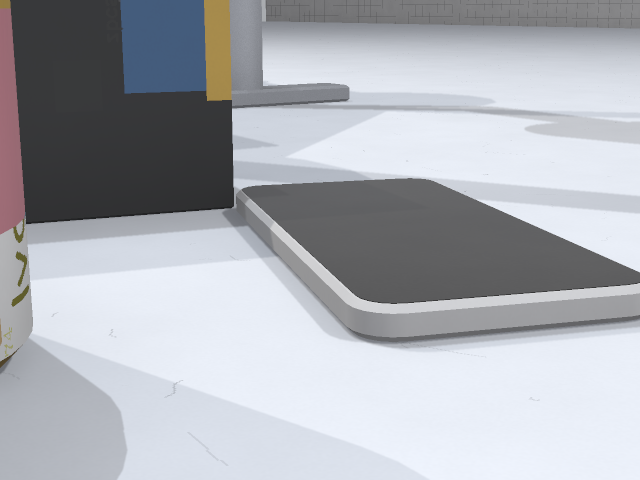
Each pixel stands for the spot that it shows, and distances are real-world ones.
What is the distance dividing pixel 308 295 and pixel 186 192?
0.357 feet

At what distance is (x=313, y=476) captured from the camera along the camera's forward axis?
146mm

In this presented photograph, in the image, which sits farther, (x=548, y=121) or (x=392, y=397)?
(x=548, y=121)

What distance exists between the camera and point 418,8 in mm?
4175

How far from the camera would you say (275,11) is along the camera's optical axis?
17.058 feet

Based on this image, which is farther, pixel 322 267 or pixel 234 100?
pixel 234 100

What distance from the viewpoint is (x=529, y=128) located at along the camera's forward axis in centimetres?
56.5

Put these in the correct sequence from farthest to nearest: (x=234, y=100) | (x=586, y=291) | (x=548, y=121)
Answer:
(x=234, y=100)
(x=548, y=121)
(x=586, y=291)

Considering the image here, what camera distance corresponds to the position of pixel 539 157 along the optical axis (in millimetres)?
456

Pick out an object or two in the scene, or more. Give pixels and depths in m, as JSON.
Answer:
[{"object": "phone", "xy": [433, 261], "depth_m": 0.236}]

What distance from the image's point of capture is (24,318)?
0.19 metres

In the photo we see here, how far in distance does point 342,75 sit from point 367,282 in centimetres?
81.6

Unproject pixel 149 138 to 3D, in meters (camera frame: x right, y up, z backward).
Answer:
(-0.056, 0.033, -0.326)

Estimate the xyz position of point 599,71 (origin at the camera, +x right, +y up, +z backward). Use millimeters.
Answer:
(299, 180, -1066)

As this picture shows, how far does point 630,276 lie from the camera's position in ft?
0.73

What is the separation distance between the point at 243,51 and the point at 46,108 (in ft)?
1.25

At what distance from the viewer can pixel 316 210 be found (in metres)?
0.30
